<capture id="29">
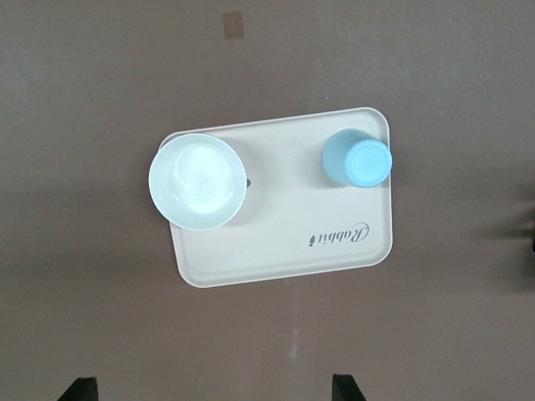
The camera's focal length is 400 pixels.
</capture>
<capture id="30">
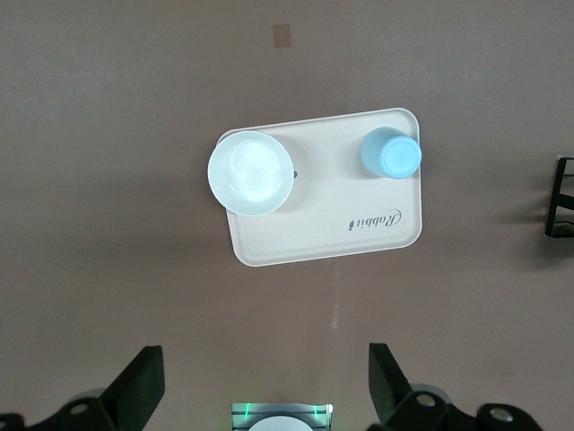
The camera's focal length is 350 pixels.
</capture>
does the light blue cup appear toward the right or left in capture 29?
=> right
